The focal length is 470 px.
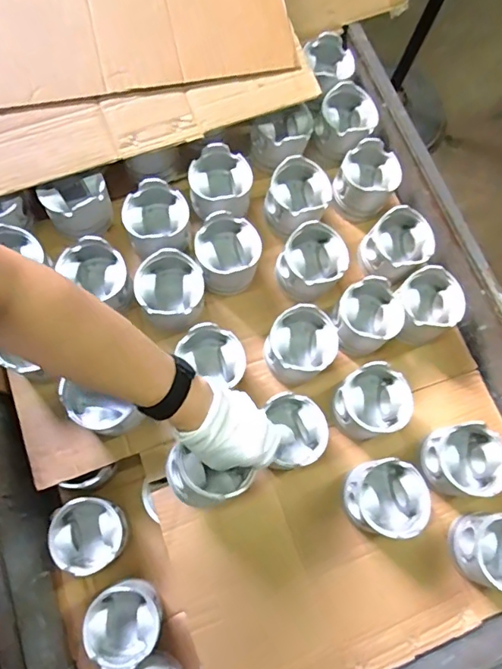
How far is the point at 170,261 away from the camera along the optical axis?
676 millimetres

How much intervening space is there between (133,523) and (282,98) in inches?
26.57

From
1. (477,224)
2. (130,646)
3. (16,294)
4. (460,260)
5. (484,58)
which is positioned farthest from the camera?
(484,58)

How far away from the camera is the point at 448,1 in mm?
1595

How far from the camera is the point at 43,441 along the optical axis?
63.3cm

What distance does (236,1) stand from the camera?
69.8 centimetres

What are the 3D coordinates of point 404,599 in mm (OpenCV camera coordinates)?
(200, 345, 613)

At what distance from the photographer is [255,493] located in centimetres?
64.9

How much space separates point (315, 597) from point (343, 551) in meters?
0.07

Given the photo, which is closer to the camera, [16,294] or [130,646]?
[16,294]

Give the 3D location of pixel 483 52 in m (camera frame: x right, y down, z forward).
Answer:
(0.788, -0.955, 1.596)

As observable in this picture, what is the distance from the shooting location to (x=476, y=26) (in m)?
1.60

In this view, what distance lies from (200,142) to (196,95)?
2.45 inches

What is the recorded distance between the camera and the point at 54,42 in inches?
25.78

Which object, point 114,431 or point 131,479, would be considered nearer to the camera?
point 114,431

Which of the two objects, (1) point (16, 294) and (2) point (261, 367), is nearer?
(1) point (16, 294)

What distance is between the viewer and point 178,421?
45.0cm

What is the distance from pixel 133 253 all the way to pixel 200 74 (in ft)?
0.92

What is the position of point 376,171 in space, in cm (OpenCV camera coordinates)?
(20.1, -26.0, 75.4)

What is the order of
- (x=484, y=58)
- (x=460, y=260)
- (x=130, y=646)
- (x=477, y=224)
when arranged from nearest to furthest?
(x=130, y=646) < (x=460, y=260) < (x=477, y=224) < (x=484, y=58)

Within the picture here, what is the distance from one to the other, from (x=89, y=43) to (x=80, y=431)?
0.54 m

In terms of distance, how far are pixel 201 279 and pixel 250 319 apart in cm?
10.8

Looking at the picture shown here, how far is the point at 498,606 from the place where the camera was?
2.023 ft
